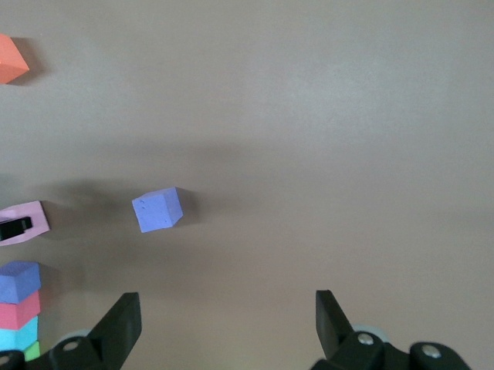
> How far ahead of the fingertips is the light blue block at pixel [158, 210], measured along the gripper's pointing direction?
Something like 34.9 centimeters.
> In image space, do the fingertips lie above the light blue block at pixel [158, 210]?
No.
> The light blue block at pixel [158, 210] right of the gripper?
no
